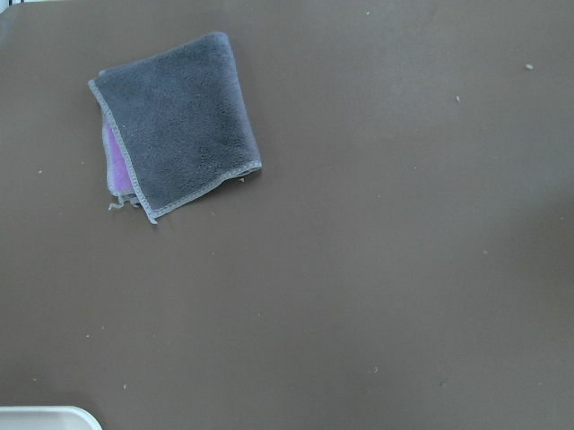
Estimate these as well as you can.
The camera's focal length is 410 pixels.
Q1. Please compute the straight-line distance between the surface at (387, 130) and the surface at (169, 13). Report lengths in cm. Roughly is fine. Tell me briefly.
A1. They're about 22 centimetres apart.

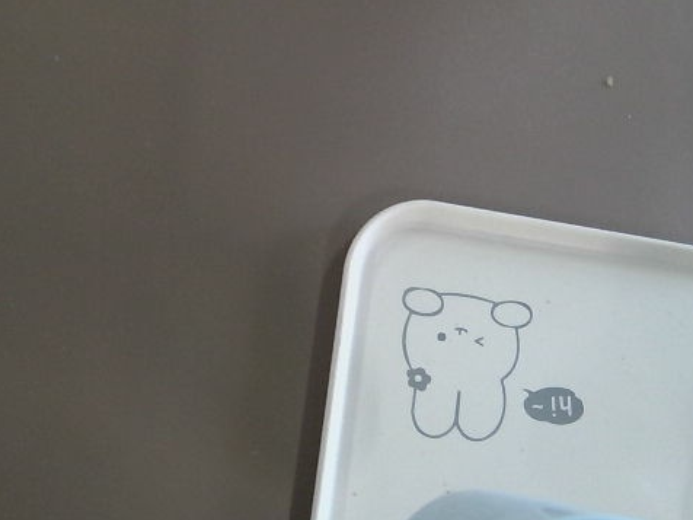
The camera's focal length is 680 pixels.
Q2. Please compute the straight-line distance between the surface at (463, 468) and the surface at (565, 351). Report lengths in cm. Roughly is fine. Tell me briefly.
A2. They're about 7 centimetres apart.

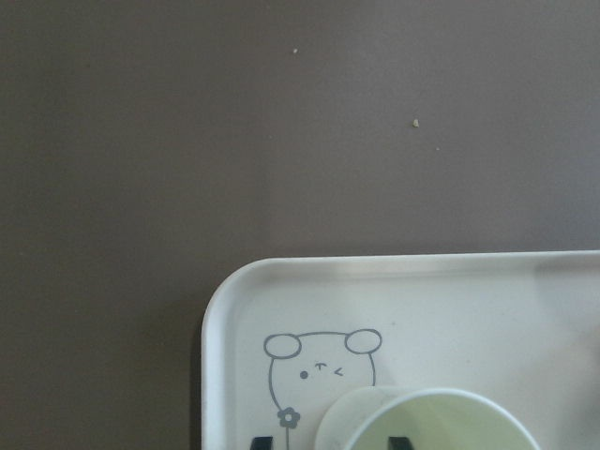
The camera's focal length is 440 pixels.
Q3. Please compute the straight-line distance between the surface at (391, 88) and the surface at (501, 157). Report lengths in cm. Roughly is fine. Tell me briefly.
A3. They're about 8 centimetres apart.

